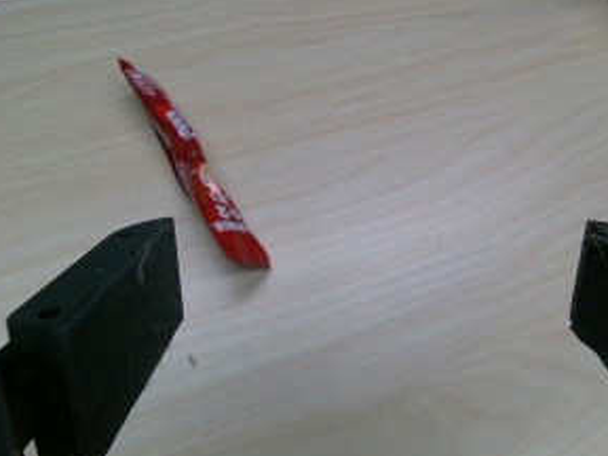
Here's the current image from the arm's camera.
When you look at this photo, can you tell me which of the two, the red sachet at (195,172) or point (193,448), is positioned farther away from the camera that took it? the red sachet at (195,172)
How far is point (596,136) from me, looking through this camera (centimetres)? ~25.9 centimetres
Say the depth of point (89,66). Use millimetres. ~287 millimetres
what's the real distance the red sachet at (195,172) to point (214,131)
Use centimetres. ~4.9 centimetres
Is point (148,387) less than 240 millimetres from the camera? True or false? true
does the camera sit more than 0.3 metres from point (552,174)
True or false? false
